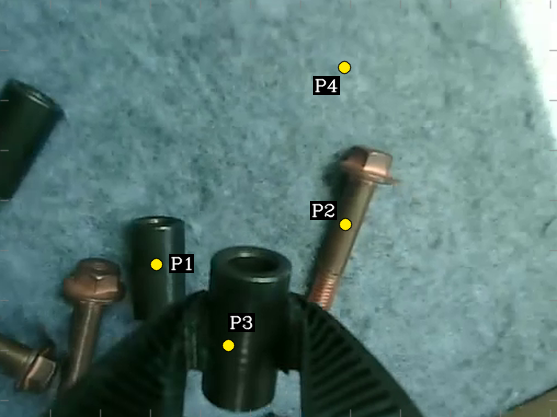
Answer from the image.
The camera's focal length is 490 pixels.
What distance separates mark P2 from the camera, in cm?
17.2 cm.
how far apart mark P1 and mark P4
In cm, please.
9.2 cm.
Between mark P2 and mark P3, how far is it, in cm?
7.4 cm.
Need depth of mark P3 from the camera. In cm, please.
11.2 cm.
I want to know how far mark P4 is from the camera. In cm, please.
17.0 cm.
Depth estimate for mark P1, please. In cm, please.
16.1 cm.
